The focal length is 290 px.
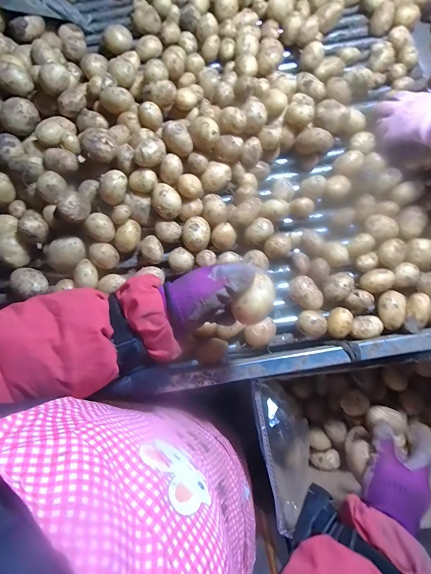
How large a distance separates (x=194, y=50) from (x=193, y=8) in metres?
0.080

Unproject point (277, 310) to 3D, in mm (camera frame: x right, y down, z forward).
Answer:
(112, 42, 519)

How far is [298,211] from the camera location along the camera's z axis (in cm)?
54.2

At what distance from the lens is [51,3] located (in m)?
0.578

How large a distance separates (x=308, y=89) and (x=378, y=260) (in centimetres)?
36.5

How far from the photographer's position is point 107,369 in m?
0.307

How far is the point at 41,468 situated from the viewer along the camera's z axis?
15.9 cm

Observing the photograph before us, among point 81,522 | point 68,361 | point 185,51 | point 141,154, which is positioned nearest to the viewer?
point 81,522

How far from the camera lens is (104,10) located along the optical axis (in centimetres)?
67.1

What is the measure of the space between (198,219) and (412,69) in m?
0.578

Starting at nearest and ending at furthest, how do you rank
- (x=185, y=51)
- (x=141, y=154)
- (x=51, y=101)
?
(x=141, y=154)
(x=51, y=101)
(x=185, y=51)

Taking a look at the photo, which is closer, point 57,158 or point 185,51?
point 57,158

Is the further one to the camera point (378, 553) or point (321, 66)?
point (321, 66)

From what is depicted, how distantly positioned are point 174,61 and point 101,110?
0.170m

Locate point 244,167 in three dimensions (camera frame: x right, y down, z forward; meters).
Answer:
(0.056, -0.228, 0.549)

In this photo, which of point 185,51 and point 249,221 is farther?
point 185,51

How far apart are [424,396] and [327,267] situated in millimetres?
391

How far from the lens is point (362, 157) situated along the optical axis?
1.766ft

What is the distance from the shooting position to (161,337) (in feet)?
1.053

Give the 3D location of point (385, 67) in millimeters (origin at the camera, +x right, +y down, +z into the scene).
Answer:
(351, -452, 592)

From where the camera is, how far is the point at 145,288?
31.8cm

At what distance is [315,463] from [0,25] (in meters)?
1.098

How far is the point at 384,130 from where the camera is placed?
520 mm
